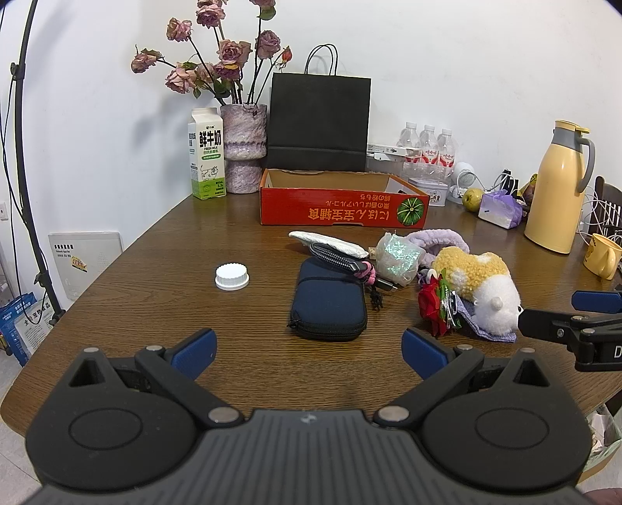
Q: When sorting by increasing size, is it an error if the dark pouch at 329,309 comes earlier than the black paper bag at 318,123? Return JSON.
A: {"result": "no"}
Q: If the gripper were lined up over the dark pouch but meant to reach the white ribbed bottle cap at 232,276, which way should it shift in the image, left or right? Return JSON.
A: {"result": "left"}
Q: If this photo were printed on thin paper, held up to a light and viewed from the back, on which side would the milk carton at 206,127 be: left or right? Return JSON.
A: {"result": "right"}
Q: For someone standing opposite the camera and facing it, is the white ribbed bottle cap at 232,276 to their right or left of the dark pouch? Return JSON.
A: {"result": "right"}
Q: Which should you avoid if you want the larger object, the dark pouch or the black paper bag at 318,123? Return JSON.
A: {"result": "the dark pouch"}
